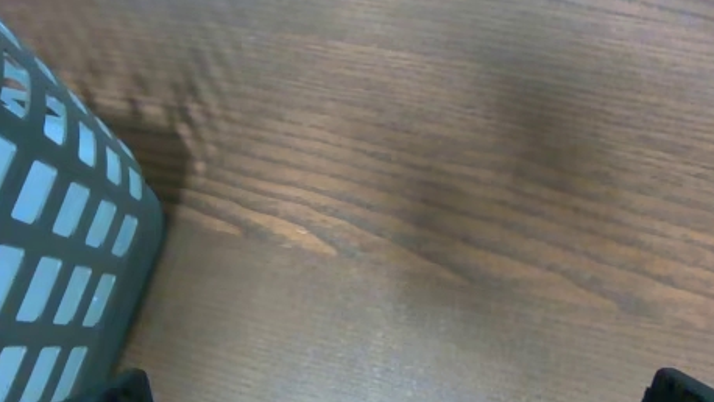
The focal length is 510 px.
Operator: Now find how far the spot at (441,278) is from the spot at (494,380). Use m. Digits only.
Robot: 0.063
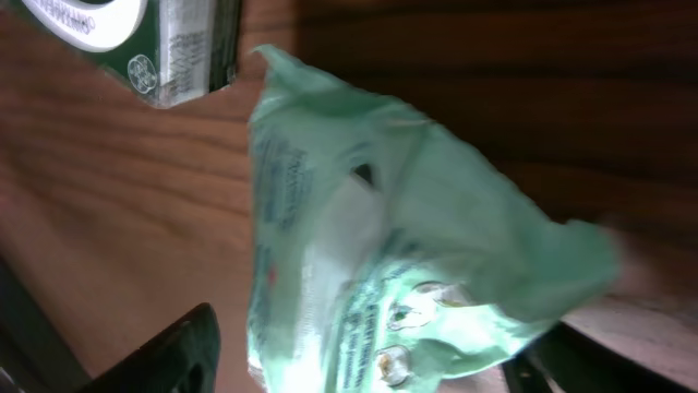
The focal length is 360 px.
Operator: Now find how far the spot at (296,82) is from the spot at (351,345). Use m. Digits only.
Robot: 0.060
